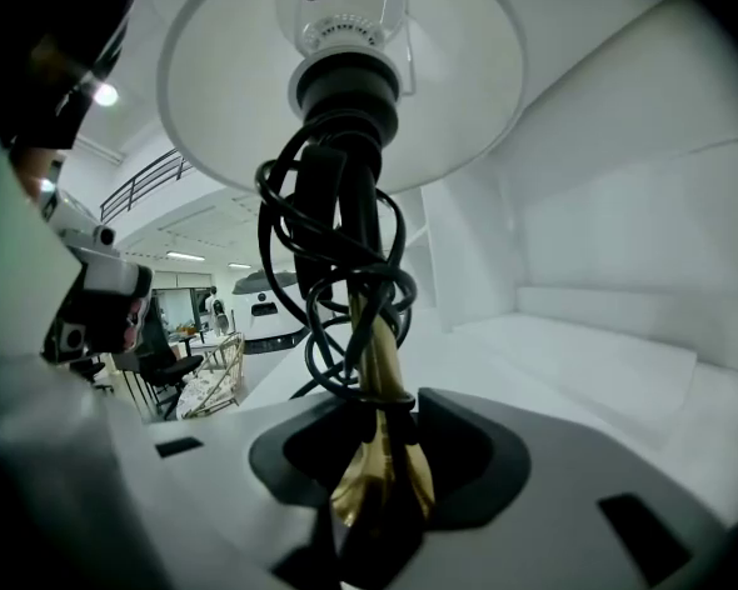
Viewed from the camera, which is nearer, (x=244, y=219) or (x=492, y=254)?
(x=492, y=254)

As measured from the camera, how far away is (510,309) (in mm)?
414

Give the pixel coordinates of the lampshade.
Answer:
(457, 90)

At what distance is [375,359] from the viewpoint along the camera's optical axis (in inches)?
3.39

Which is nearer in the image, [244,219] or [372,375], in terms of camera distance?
[372,375]

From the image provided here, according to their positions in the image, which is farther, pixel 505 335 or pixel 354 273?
pixel 505 335

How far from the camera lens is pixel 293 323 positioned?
118.7 cm

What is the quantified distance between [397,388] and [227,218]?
14.422ft

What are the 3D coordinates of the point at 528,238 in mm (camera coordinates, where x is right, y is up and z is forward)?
(396, 144, 367)

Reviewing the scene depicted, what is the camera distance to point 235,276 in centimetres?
495.6

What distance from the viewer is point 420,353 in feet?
1.063

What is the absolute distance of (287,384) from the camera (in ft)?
0.896

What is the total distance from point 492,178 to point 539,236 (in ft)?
0.655

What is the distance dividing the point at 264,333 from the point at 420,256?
41.33 inches

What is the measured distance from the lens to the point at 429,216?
38.8cm

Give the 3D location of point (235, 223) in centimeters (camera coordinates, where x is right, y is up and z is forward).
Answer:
(-279.2, 148.0, 339.0)

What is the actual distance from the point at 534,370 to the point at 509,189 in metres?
0.461

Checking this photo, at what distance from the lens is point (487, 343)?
0.961 feet
